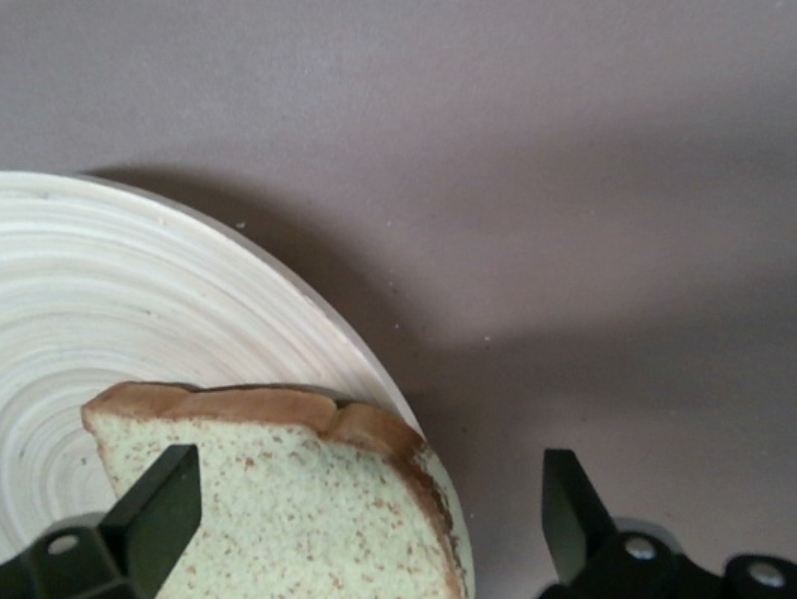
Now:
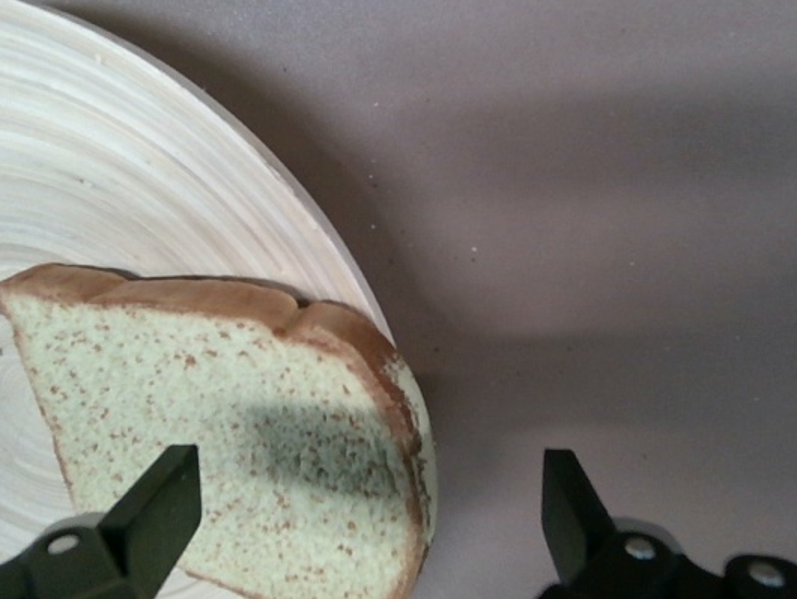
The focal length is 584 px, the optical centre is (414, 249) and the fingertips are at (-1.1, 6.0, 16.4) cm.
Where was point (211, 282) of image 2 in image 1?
[262, 391]
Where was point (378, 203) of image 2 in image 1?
[398, 306]
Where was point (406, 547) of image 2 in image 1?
out of view
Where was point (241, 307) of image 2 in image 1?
[289, 414]
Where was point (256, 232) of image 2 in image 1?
[296, 346]
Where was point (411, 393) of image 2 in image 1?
[439, 478]
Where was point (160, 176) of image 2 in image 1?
[213, 305]
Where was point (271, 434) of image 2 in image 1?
[322, 522]
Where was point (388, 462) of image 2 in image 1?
[425, 541]
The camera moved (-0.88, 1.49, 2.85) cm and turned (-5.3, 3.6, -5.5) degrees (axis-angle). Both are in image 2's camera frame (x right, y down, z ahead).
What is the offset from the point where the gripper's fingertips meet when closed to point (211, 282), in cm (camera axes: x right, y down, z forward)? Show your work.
Match in image 1: (262, 391)
Lens distortion: small
Corrected for the turn = (262, 391) rotated by (5.3, -3.6, 5.5) degrees = (215, 320)
Disparity in y = 320 - 282 = 38 px
Pixels from centre = 320 - 249 = 71 px
Depth = (focal length × move down - pixels from centre × move ahead) / disparity = (584 × 1.49 - 71 × 2.85) / 38 = (870.16 - 202.35) / 38 = 667.81 / 38 = 17.6 cm
Right of the camera = (x - centre x) × depth / focal length = (211 - 414) × 17.6 / 584 = -6.1 cm
Down from the camera = (y - centre y) × depth / focal length = (282 - 249) × 17.6 / 584 = 1.0 cm
From the fingertips = (right, down, depth) - fingertips = (-6.1, 1.0, 17.6) - (-1.1, 6.0, 16.4) = (-5.0, -5.0, 1.2) cm
Between the fingers? no
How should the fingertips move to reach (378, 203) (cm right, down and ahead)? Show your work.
Match in image 1: (398, 306)
Lens distortion: small
Corrected for the turn = (398, 306) rotated by (5.3, -3.6, 5.5) degrees = (359, 248)
Disparity in y = 248 - 203 = 45 px
Pixels from centre = 248 - 249 = -1 px
Depth = (focal length × move down - pixels from centre × move ahead) / disparity = (584 × 1.49 - (-1) × 2.85) / 45 = (870.16 - (-2.85)) / 45 = 873.01 / 45 = 19.4 cm
Right of the camera = (x - centre x) × depth / focal length = (378 - 414) × 19.4 / 584 = -1.2 cm
Down from the camera = (y - centre y) × depth / focal length = (203 - 249) × 19.4 / 584 = -1.5 cm
From the fingertips = (right, down, depth) - fingertips = (-1.2, -1.5, 19.4) - (-1.1, 6.0, 16.4) = (-0.1, -7.5, 3.0) cm
Between the fingers? no
